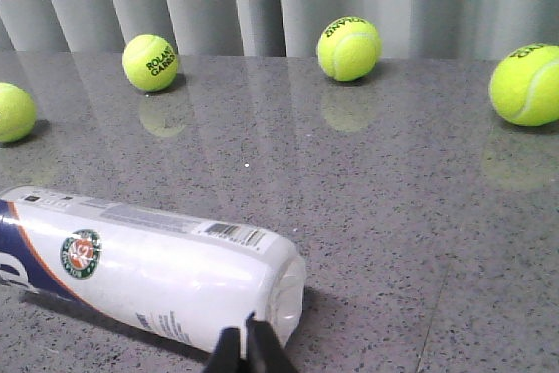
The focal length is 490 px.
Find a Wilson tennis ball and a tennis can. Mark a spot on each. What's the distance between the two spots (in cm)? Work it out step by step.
Wilson tennis ball: pixel (350, 45), depth ≈ 51.1 cm
Tennis can: pixel (182, 278), depth ≈ 24.9 cm
Difference across the image ≈ 25.9 cm
Depth difference = 51.1 - 24.9 = 26.2 cm
Total distance = √(difference across the image² + depth difference²) = √(25.9² + 26.2²) = 36.8 cm
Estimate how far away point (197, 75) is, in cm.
64.4
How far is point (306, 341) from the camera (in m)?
0.288
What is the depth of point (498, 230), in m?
0.334
